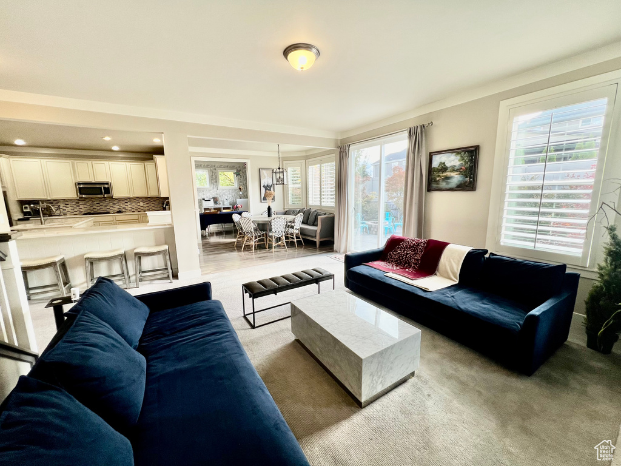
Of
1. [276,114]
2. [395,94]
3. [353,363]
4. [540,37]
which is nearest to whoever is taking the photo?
[353,363]

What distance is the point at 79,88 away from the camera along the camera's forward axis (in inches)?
116

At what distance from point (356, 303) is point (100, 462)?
197cm

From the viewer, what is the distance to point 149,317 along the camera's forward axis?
209cm

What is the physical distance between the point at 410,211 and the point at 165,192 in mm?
5653

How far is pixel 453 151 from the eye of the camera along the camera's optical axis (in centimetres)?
352

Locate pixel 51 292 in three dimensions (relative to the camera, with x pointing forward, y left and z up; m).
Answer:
(3.54, 3.64, -0.83)

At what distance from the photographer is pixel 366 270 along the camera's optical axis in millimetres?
3287

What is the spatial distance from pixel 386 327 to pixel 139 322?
6.06 ft

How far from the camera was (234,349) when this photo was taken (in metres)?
1.61

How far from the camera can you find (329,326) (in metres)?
2.01

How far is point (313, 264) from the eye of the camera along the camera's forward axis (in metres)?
4.94

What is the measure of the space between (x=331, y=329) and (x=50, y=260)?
12.6 ft

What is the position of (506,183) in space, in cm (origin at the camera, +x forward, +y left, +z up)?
(302, -235, 59)

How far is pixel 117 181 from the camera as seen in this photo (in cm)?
623

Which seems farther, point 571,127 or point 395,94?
point 395,94

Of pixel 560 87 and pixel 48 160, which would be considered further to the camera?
pixel 48 160

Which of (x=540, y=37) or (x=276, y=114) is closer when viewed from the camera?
(x=540, y=37)

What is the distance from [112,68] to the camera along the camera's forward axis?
2.48 meters

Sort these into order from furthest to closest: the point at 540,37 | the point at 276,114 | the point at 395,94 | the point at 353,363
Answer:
the point at 276,114 → the point at 395,94 → the point at 540,37 → the point at 353,363

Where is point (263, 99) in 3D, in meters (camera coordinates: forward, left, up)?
(3.43, 0.64, 1.82)

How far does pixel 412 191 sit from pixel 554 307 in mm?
2436

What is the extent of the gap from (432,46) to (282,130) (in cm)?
309
